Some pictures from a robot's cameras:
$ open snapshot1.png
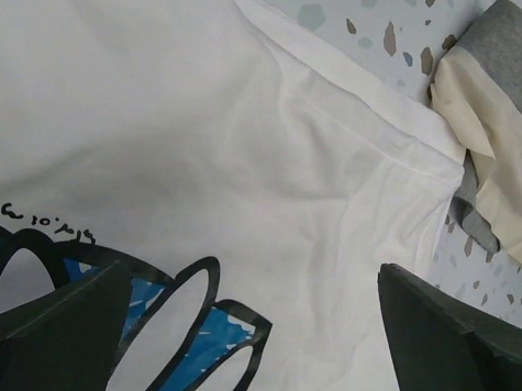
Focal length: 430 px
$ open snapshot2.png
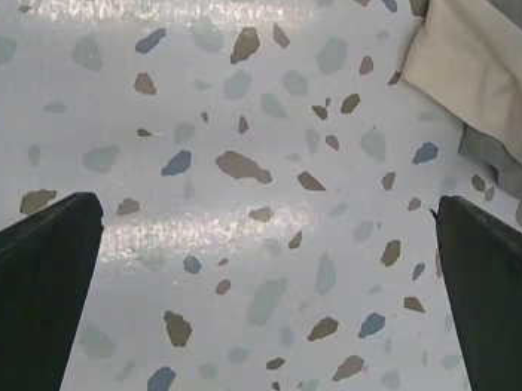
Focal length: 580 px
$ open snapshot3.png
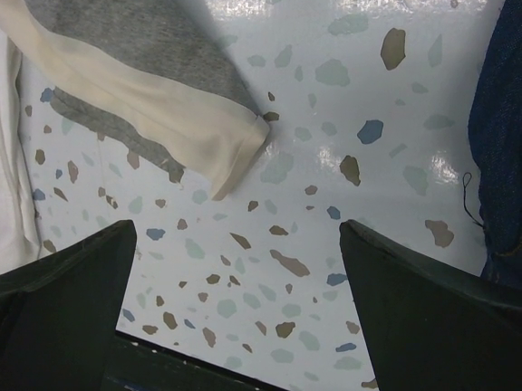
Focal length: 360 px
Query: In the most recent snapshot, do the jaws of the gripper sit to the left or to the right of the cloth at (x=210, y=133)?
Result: right
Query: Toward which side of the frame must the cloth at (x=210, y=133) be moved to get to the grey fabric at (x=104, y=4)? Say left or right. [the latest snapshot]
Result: left
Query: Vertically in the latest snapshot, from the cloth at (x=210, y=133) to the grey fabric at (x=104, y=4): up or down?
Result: up
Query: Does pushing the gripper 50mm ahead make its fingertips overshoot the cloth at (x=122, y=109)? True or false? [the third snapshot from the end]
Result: false
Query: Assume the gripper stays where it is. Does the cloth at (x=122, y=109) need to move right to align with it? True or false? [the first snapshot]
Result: true
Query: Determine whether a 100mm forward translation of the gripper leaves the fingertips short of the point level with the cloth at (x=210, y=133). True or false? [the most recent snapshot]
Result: false
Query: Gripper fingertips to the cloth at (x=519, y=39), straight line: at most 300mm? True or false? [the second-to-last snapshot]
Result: true
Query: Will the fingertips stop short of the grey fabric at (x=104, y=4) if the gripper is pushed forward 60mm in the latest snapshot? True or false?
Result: true
